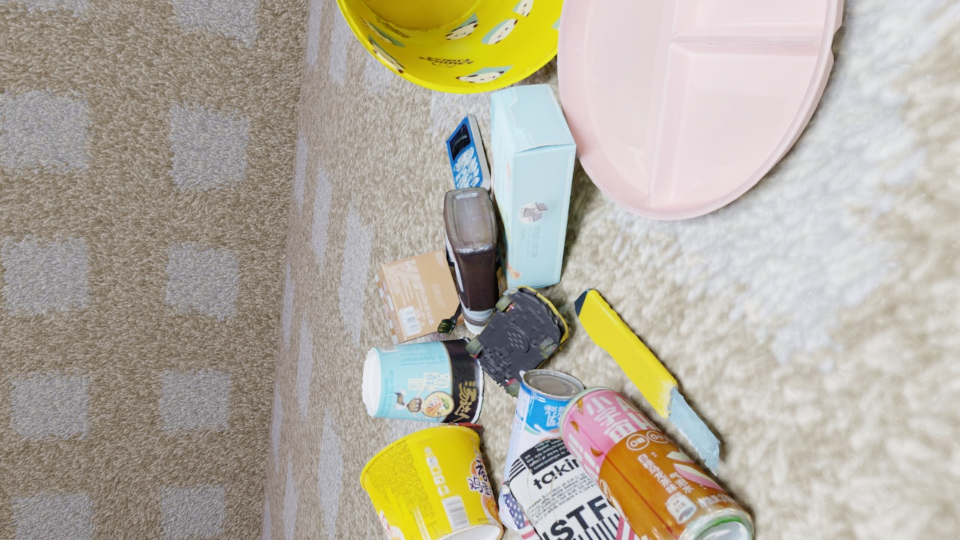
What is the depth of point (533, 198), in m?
0.554
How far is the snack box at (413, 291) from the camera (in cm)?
83.9
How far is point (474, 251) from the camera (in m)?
0.631
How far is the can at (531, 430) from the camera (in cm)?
59.2
